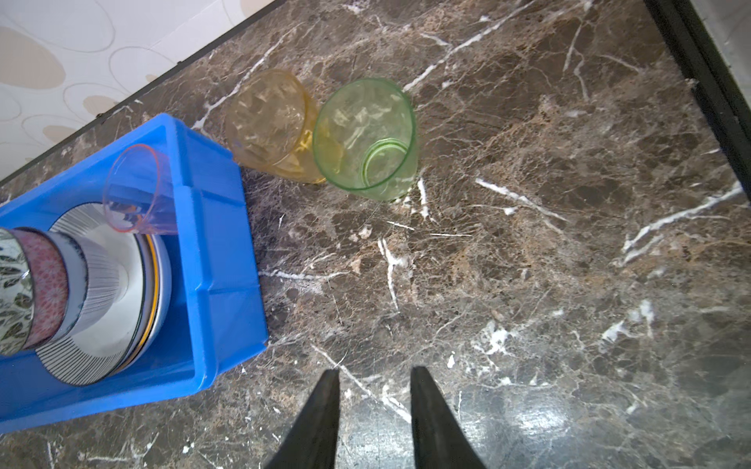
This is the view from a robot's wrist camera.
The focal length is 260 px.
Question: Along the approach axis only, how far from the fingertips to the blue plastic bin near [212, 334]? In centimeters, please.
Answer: 10.3 centimeters

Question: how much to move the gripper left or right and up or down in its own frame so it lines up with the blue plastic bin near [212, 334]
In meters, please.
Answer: 0.136 meters left, then 0.086 meters down

